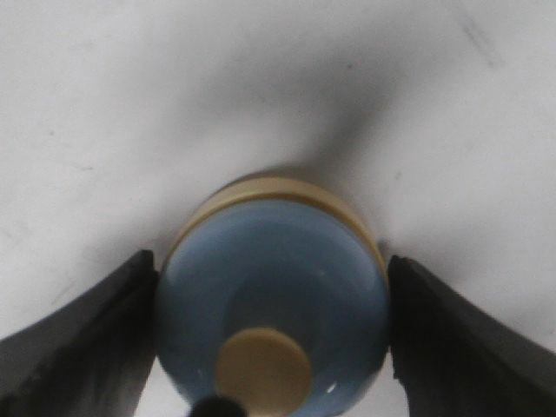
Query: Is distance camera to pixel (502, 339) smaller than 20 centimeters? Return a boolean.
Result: True
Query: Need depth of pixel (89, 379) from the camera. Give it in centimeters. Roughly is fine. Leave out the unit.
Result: 8
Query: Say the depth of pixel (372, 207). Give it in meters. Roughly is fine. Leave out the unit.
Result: 0.13
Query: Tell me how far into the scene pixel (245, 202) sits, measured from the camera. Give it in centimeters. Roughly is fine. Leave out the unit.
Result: 10
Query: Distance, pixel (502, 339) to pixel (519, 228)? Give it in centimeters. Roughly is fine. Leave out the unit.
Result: 6
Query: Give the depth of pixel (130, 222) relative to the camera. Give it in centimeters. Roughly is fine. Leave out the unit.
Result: 13
